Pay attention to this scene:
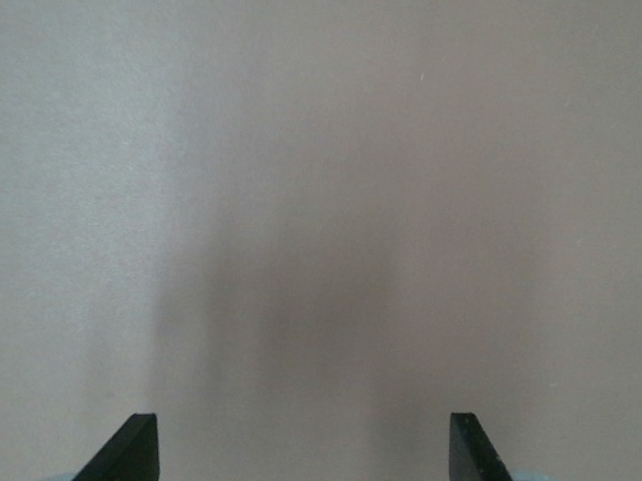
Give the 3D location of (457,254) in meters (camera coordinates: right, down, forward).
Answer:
(0.087, 0.009, 0.312)

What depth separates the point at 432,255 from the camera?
0.308m

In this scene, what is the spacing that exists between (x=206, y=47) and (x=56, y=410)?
0.685 ft

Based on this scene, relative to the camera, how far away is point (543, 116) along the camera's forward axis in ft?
1.057

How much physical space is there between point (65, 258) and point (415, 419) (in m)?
0.224

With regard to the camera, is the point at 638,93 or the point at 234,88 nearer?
the point at 234,88

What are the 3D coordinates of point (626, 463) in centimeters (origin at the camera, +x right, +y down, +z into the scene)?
(22.2, 16.3, 35.2)

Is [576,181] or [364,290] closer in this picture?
[364,290]

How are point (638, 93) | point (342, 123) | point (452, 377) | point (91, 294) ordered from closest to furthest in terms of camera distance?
point (91, 294) → point (342, 123) → point (452, 377) → point (638, 93)

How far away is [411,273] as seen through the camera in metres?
0.305

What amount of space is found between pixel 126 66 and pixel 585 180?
29.7 cm

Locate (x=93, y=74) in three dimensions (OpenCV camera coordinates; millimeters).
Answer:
(-118, -86, 258)

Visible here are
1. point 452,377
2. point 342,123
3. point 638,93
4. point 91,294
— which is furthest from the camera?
point 638,93

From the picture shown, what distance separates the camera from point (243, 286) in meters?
0.282

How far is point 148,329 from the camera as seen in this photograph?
271 mm

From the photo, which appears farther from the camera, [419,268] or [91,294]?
[419,268]

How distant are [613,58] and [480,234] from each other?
0.159 metres

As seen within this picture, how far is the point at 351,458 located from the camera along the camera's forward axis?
0.302 m

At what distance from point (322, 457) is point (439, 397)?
83mm

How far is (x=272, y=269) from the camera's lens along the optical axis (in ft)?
0.936

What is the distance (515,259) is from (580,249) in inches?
2.06

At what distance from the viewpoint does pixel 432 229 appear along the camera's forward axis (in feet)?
1.008

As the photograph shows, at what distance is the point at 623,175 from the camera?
340 mm
